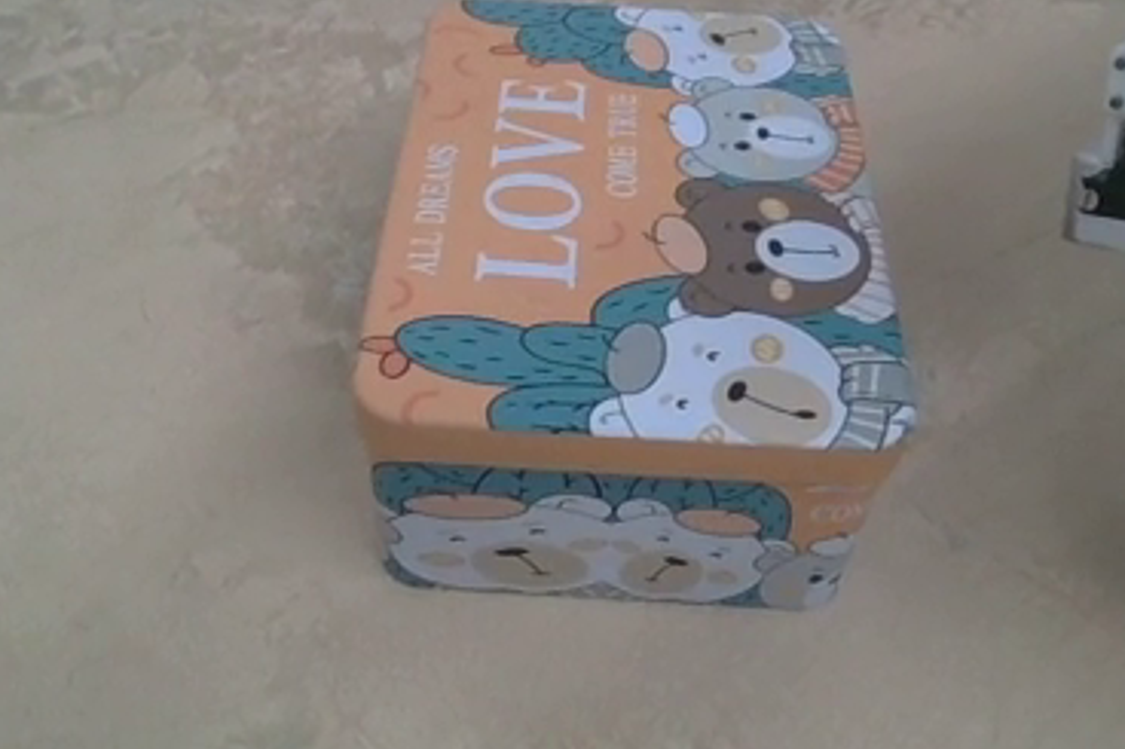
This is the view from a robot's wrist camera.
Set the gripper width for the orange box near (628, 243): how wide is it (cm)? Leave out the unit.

13.0

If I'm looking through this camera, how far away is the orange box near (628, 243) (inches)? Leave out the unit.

12.0

